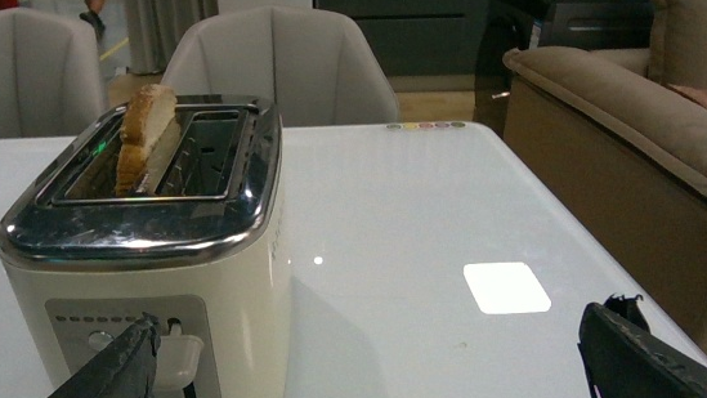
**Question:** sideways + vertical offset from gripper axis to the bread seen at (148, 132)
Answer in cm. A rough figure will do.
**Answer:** left by 11 centimetres / down by 6 centimetres

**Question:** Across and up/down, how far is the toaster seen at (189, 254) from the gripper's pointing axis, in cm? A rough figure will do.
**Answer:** left by 7 centimetres / down by 8 centimetres

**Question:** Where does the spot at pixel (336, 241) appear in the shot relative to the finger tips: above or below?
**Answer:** above

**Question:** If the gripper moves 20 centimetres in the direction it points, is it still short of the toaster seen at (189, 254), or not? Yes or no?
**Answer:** no

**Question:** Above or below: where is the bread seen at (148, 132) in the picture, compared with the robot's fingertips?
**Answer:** above

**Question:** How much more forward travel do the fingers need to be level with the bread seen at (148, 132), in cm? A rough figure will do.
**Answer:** around 24 centimetres

